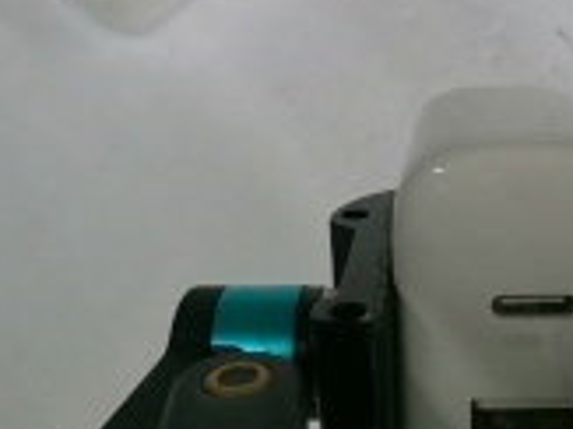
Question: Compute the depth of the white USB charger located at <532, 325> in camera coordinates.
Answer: 87 millimeters

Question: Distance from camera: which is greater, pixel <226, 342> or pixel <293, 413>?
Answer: pixel <226, 342>

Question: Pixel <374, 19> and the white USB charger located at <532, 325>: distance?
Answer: 179 millimeters

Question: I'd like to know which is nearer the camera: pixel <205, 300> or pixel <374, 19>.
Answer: pixel <205, 300>

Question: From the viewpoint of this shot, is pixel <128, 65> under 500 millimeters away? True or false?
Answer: true

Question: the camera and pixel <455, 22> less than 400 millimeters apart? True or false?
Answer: true

